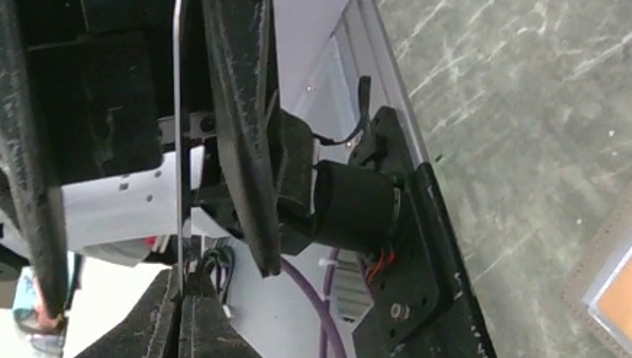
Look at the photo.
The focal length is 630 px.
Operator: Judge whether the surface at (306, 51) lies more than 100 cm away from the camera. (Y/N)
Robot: N
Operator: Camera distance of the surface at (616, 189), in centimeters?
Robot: Relative to the camera, the surface at (616, 189) sits at a depth of 31.8 cm.
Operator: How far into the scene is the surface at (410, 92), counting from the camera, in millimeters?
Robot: The distance between the lens and the surface at (410, 92) is 531 mm.
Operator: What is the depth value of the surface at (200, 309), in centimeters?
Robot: The estimated depth of the surface at (200, 309) from the camera is 11.2 cm.
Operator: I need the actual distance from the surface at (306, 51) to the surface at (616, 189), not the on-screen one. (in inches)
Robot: The straight-line distance between the surface at (306, 51) and the surface at (616, 189) is 18.5 in.
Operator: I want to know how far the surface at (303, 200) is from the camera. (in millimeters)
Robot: From where the picture was taken, the surface at (303, 200) is about 423 mm away.
